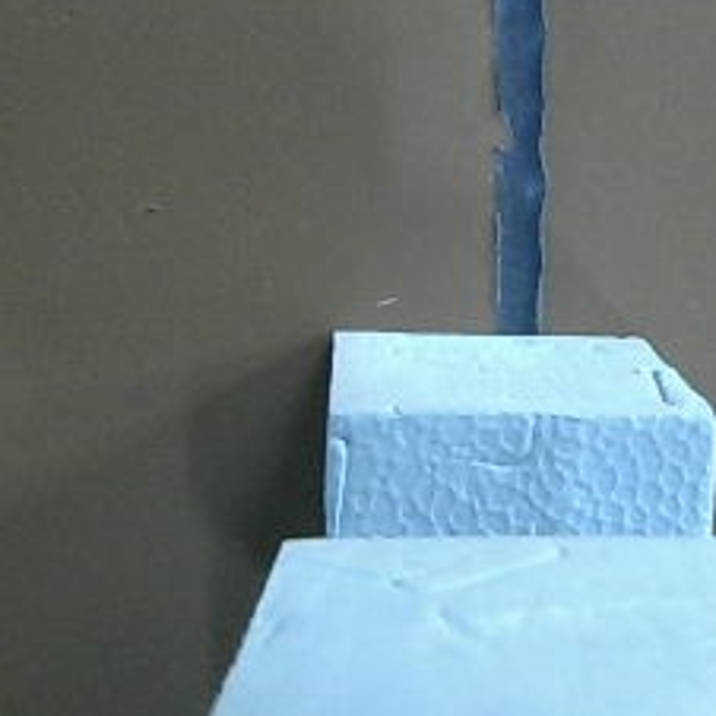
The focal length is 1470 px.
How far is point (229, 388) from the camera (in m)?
0.28
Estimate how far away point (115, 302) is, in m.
0.28
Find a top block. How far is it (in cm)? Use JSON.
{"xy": [457, 435], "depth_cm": 22.1}
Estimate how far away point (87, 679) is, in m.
0.28
